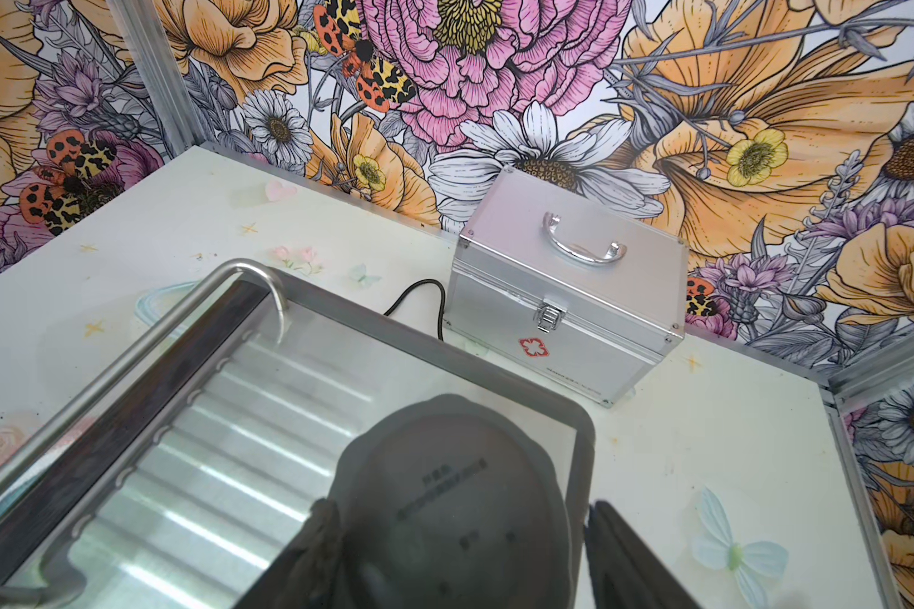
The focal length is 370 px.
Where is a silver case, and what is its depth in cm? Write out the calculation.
Location: (620, 301)
Edges: (461, 233), (679, 341)
Apparent size = √((679 − 461)² + (341 − 233)²) = 243 px
Actual size ≈ 25.4 cm
Distance from the camera = focal length × actual size ÷ apparent size = 370 × 25.4 ÷ 243 = 38.7 cm
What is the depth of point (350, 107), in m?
0.562
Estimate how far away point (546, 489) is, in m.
0.097
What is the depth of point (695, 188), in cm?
49.5
